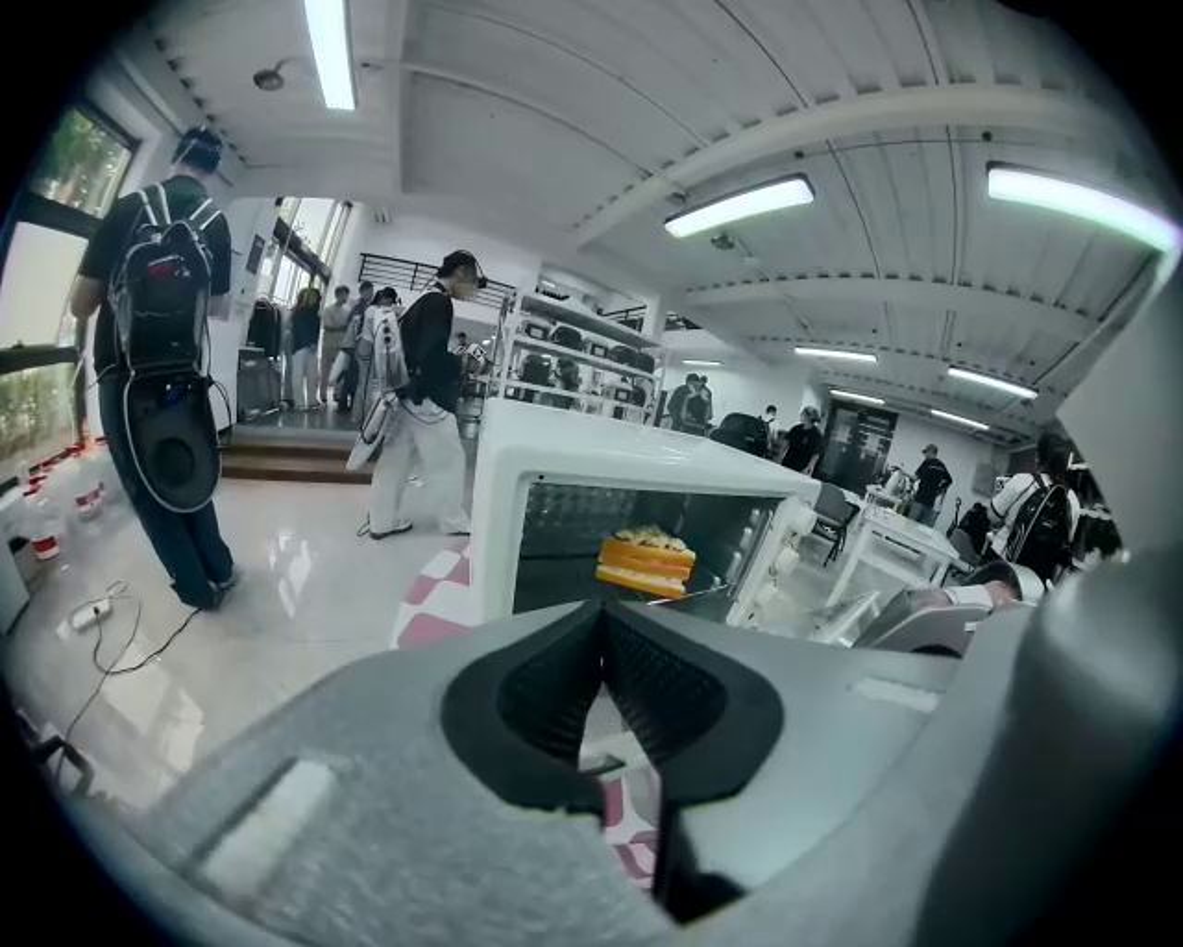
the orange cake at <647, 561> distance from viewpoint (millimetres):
315
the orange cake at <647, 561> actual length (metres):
0.110
